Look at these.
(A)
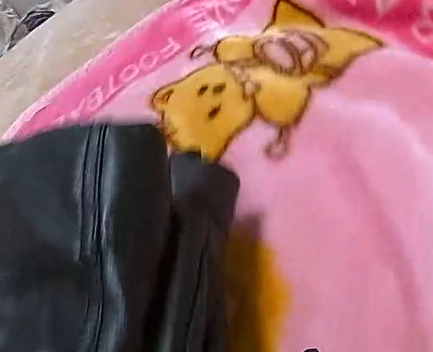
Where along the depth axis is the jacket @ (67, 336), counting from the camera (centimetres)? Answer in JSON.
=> {"estimate_cm": 14.9}
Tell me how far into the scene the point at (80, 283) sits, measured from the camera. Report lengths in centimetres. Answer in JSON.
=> {"estimate_cm": 16.2}
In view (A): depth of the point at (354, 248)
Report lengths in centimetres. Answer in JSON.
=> {"estimate_cm": 20.0}
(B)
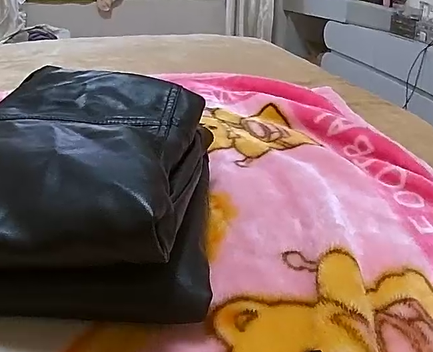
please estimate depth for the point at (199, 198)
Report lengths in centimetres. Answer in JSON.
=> {"estimate_cm": 32.3}
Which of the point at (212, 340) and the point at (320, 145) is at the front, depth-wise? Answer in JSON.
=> {"estimate": "point at (212, 340)"}
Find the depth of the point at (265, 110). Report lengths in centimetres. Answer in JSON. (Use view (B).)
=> {"estimate_cm": 63.9}
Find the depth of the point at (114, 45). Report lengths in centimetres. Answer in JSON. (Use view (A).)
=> {"estimate_cm": 62.2}
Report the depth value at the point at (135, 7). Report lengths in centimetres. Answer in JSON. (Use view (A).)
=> {"estimate_cm": 80.2}
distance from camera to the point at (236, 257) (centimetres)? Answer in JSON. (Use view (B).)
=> {"estimate_cm": 30.6}
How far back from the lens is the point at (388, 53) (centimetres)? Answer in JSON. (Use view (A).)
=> {"estimate_cm": 27.6}
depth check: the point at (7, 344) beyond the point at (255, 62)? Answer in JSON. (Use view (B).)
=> {"estimate": false}
